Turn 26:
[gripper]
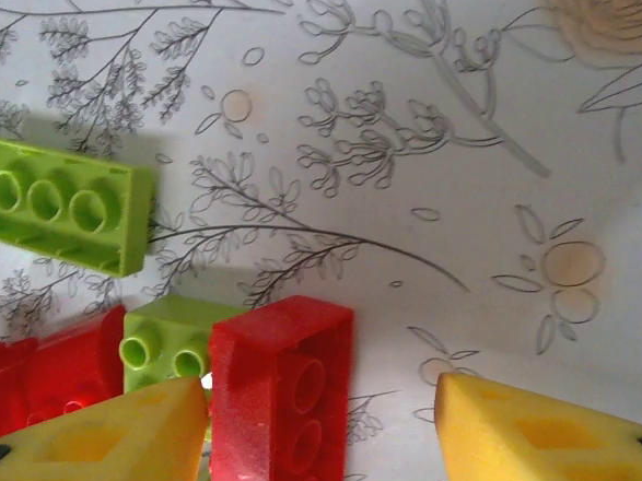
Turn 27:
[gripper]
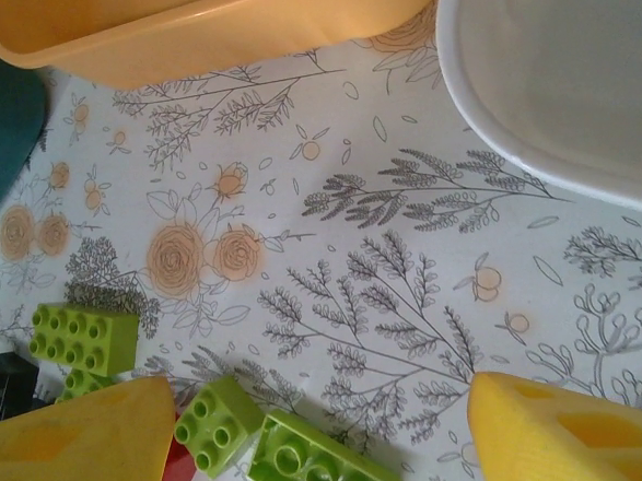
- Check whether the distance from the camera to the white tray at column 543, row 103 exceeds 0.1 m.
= Yes
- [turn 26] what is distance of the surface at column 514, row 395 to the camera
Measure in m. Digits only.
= 0.078
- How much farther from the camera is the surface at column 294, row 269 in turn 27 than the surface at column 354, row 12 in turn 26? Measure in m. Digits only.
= 0.102
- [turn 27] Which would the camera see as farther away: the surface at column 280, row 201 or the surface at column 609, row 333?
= surface at column 280, row 201
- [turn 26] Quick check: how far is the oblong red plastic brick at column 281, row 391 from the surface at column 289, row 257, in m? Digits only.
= 0.039
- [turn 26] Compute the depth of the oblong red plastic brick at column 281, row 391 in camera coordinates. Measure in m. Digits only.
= 0.093
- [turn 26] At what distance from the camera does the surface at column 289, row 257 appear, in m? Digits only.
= 0.119
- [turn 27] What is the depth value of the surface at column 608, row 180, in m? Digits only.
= 0.101
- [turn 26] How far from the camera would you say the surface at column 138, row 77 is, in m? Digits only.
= 0.124
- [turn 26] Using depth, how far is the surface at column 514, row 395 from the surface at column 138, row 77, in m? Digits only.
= 0.126
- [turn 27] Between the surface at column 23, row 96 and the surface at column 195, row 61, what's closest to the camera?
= surface at column 195, row 61
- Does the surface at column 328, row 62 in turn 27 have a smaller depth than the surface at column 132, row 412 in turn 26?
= No
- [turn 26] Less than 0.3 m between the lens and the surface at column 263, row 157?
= Yes
